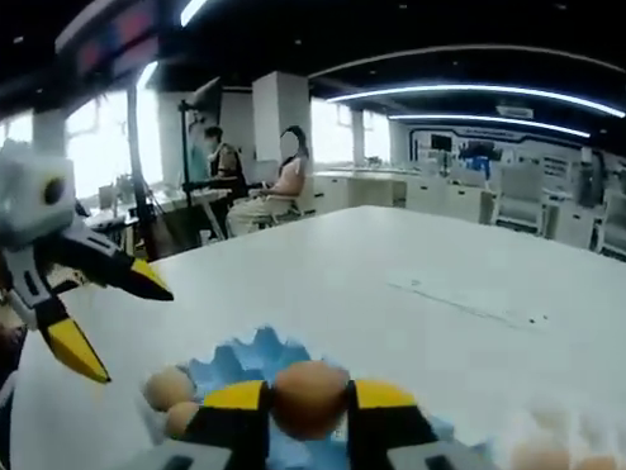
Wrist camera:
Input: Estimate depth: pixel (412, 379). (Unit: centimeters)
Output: It's about 21.1 centimeters away.
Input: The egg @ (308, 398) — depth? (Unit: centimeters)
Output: Maybe 9.7 centimeters.
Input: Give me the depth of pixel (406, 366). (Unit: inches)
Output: It's roughly 9.0 inches from the lens.
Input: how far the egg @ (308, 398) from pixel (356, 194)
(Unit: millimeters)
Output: Close to 3158 millimeters.
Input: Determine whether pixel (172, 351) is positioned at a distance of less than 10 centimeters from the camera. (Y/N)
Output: N
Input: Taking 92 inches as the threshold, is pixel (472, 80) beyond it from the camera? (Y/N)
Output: Y
